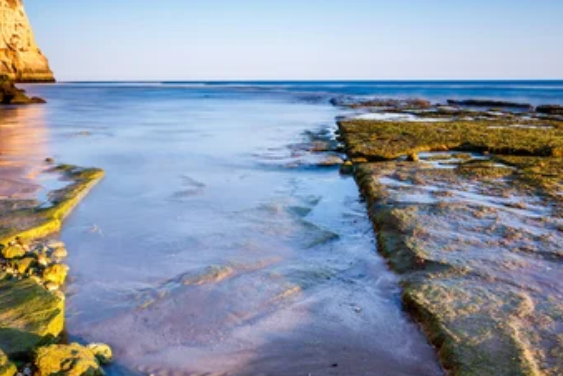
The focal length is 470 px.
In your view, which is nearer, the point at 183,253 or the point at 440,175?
the point at 183,253

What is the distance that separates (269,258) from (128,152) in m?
13.0

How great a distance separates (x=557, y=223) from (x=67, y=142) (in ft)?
62.5

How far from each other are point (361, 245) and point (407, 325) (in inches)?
107

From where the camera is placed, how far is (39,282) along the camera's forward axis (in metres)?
5.75

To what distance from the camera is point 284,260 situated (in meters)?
7.00

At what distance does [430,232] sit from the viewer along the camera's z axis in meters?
7.42

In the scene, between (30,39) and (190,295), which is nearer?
(190,295)

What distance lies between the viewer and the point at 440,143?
17.0m

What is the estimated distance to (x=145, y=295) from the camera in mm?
5917

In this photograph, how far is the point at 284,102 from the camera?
57769 millimetres

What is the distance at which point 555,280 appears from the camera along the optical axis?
5.52 m

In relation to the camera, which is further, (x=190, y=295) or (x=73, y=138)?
(x=73, y=138)

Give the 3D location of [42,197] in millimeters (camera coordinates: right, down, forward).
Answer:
(-4893, 229, 10265)

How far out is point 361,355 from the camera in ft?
14.6

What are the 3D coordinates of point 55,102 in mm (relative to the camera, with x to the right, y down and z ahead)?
(-22762, -8519, 51309)

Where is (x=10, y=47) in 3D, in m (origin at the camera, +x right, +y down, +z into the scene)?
(-42.48, -21.92, 81.19)

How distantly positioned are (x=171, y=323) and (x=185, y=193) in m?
6.63

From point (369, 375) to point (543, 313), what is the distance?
207 cm

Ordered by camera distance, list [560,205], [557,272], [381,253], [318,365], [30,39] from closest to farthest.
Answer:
[318,365], [557,272], [381,253], [560,205], [30,39]

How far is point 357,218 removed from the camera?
915cm

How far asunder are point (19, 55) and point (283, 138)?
7761 centimetres

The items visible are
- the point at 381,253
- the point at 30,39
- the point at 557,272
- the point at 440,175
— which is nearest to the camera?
the point at 557,272
